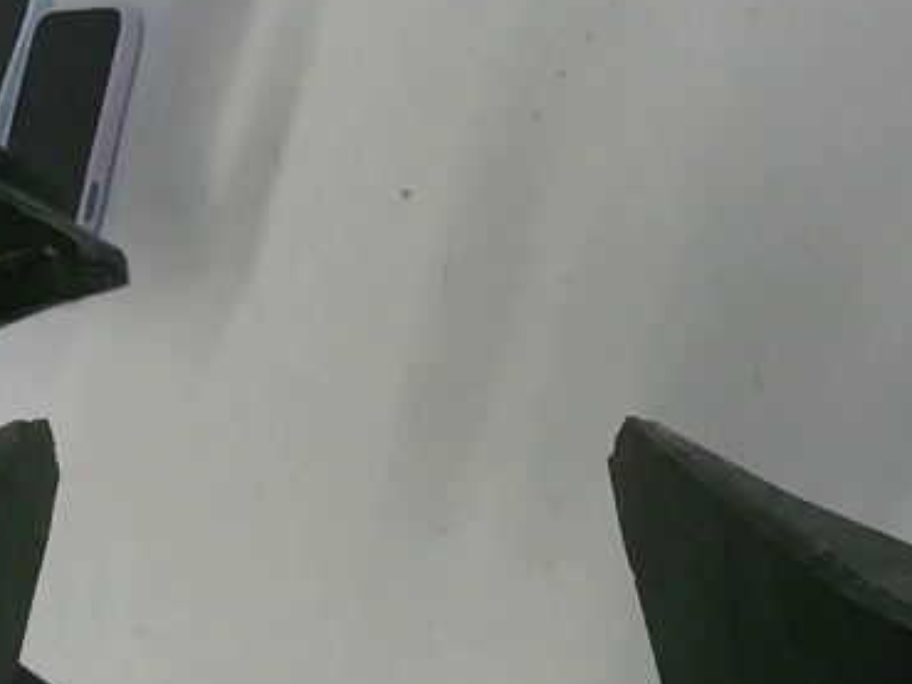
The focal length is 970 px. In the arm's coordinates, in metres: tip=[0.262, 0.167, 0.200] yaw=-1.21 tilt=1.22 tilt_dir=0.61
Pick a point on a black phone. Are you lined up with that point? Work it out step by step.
Black phone: pixel (72, 95)
Going straight down, the gripper lands at: (681, 506)
Error right in the image ~ -0.268 m
Error up in the image ~ 0.212 m
Image right, in the arm's axes = (cos(yaw), sin(yaw)) = (cos(-1.21), sin(-1.21)) = (0.353, -0.936)
Image up, in the arm's axes = (-sin(yaw), cos(yaw)) = (0.936, 0.353)
Move = error right * image right + error up * image up = -0.268 * (0.353, -0.936) + 0.212 * (0.936, 0.353) = (0.104, 0.326) m
Goal = tip + move = (0.262, 0.167) + (0.104, 0.326) = (0.366, 0.493) m
Length of the move = sqrt(0.104**2 + 0.326**2) = 0.342 m
Lined up (within 0.02 m)? 0.342 >= 0.02, so no
